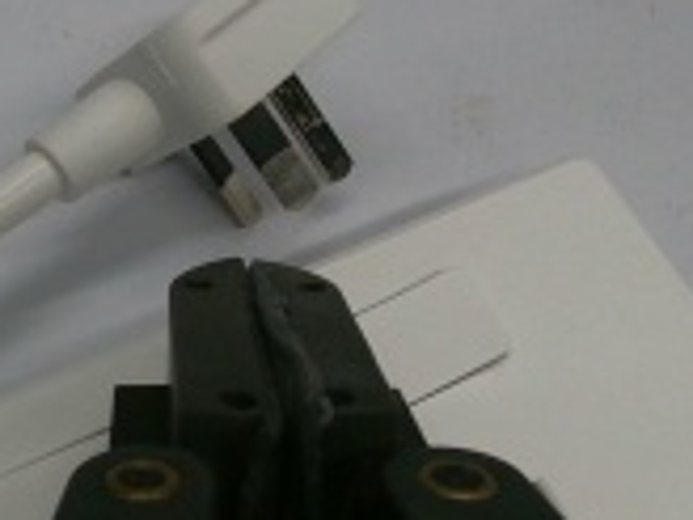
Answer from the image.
Figure out whether the point at column 475, row 327 or the point at column 589, row 124 is nearer the camera.
Answer:
the point at column 475, row 327
The flat white plastic power strip at column 644, row 399 closer than the point at column 6, row 61? True or false?
Answer:
true
Distance of the point at column 204, row 369 from camera < 3.6 centimetres? True or false?
Answer:
false
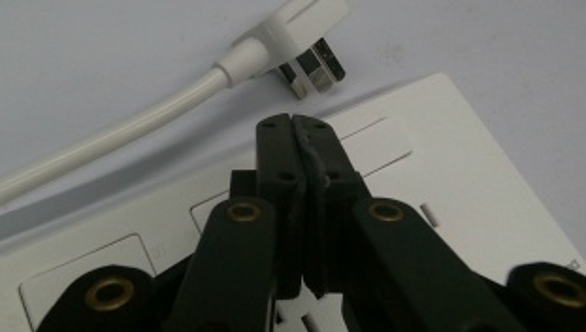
The point at column 308, row 151 closer than the point at column 413, row 106? True or false?
Answer:
true
Distance of the white rectangular plastic power strip at column 468, row 204 from camera < 6 centimetres? True or false?
Answer:
false
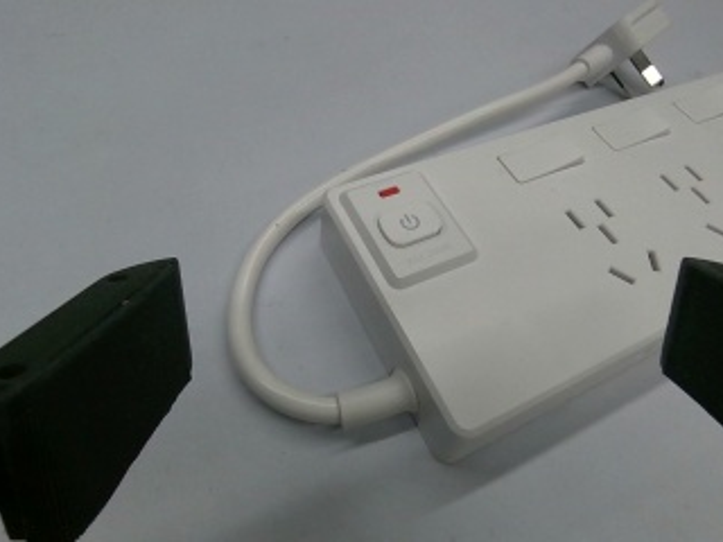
The point at column 410, row 197 closer than the point at column 575, row 39? True or false?
Answer:
true
Distance of the power strip at column 617, row 251 from camera < 6 centimetres? True or false?
Answer:
false
